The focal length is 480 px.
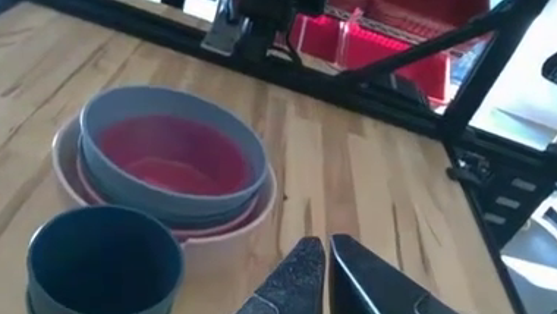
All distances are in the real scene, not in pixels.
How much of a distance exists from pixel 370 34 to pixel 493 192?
1731 mm

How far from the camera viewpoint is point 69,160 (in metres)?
0.35

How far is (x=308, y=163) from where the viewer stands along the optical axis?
0.64 metres

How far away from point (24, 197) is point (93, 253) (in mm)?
188

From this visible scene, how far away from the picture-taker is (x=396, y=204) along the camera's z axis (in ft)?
2.10

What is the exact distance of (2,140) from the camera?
473 mm

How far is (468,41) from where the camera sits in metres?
0.82

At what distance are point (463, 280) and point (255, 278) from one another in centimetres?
27.5

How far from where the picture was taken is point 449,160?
83.5 centimetres

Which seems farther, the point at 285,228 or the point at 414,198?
the point at 414,198

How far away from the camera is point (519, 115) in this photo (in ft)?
10.51

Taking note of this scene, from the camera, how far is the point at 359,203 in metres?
0.61

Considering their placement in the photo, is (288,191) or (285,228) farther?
(288,191)

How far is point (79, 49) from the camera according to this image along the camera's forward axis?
677 millimetres

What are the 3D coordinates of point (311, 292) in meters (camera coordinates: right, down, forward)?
(0.005, 0.021, 0.073)

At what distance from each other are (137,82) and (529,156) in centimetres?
77.6

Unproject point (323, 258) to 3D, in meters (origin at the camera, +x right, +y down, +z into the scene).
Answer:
(0.009, 0.020, 0.091)

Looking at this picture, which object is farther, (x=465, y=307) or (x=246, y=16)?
(x=246, y=16)

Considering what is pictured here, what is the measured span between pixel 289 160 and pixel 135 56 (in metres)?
0.29

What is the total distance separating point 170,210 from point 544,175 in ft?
2.92

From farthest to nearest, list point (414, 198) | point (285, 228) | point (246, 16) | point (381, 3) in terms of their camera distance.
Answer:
1. point (381, 3)
2. point (246, 16)
3. point (414, 198)
4. point (285, 228)

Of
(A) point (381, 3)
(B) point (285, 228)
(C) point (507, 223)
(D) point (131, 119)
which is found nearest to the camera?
(D) point (131, 119)

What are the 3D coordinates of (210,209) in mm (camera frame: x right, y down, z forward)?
(-49, 37, 336)
